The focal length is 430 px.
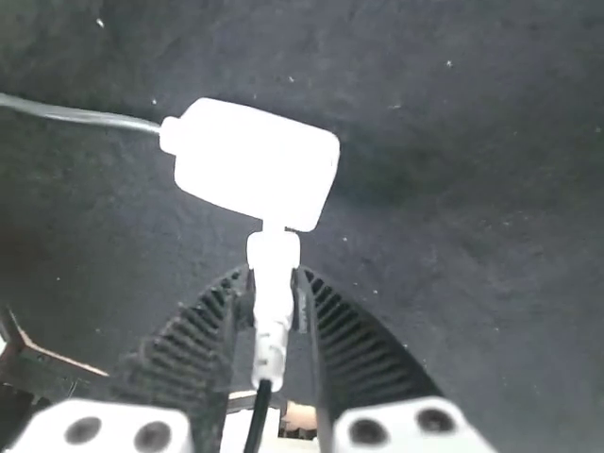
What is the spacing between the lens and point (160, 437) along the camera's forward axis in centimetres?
7.5

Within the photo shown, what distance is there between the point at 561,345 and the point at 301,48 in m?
0.182

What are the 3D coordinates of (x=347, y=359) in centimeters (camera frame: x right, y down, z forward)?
(1.1, 3.0, 9.2)

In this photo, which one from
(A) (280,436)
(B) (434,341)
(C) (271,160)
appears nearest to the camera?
(C) (271,160)

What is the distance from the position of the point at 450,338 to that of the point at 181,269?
130mm

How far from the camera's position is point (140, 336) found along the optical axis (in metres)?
0.219

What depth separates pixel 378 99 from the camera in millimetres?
136

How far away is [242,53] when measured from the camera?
0.426 ft

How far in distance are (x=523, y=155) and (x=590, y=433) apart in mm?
208

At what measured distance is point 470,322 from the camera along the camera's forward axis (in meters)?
0.197

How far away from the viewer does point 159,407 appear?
0.257 ft

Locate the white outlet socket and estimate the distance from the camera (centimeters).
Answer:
[251,163], 13.3 centimeters

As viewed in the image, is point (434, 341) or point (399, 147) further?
point (434, 341)

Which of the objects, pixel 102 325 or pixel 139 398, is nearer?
pixel 139 398

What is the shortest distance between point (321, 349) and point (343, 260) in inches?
3.36

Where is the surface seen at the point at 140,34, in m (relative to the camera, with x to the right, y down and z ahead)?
(-0.047, -0.056, 0.129)

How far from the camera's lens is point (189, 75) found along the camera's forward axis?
135mm

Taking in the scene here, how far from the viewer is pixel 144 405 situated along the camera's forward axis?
7.8 centimetres
